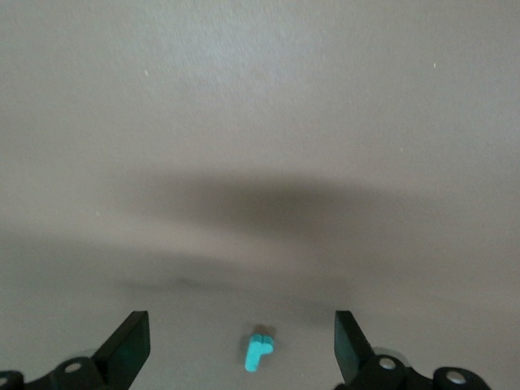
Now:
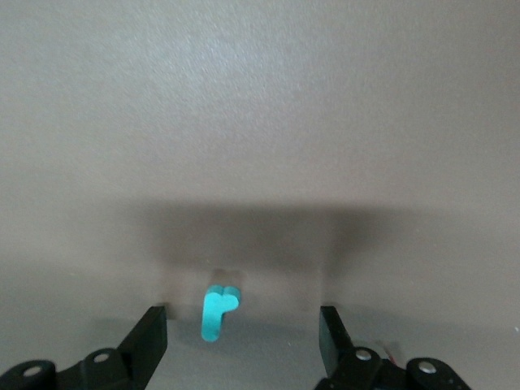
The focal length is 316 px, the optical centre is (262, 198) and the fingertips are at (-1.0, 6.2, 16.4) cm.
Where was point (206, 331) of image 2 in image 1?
[248, 364]
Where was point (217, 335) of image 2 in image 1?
[256, 367]
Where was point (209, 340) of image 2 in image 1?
[249, 370]
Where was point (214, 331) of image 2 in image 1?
[254, 365]
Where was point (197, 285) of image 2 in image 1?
[242, 334]
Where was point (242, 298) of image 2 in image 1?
[275, 345]
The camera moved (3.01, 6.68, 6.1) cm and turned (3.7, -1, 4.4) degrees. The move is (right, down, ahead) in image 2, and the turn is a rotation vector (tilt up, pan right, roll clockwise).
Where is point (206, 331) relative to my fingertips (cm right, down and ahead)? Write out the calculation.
Match in image 1: (248, 364)
Lens distortion: small
With the camera's turn undone = (248, 364) rotated by (-3.7, 1, -4.4) degrees = (267, 391)
Parallax in x = 267 − 206 = 61 px
Pixels from centre = 267 − 262 = 5 px
Depth = (focal length × move right − pixels from centre × move ahead) / parallax = (316 × 3.01 − 5 × 6.1) / 61 = (951.16 − 30.5) / 61 = 920.66 / 61 = 15.1 cm
Right of the camera = (x − centre x) × depth / focal length = (206 − 262) × 15.1 / 316 = -2.7 cm
Down from the camera = (y − centre y) × depth / focal length = (331 − 198) × 15.1 / 316 = 6.4 cm
Offset = (right, down, depth) − fingertips = (-2.7, 6.4, 15.1) − (-1.0, 6.2, 16.4) = (-1.7, 0.2, -1.3) cm
Between the fingers? yes
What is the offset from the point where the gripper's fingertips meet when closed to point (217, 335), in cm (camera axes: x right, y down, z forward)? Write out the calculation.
Match in image 1: (256, 367)
Lens distortion: small
With the camera's turn undone = (256, 367) rotated by (-3.7, 1, -4.4) degrees = (276, 394)
Parallax in x = 276 − 217 = 59 px
Pixels from centre = 276 − 262 = 14 px
Depth = (focal length × move right − pixels from centre × move ahead) / parallax = (316 × 3.01 − 14 × 6.1) / 59 = (951.16 − 85.4) / 59 = 865.76 / 59 = 14.7 cm
Right of the camera = (x − centre x) × depth / focal length = (217 − 262) × 14.7 / 316 = -2.1 cm
Down from the camera = (y − centre y) × depth / focal length = (335 − 198) × 14.7 / 316 = 6.4 cm
Offset = (right, down, depth) − fingertips = (-2.1, 6.4, 14.7) − (-1.0, 6.2, 16.4) = (-1.1, 0.2, -1.7) cm
Between the fingers? yes
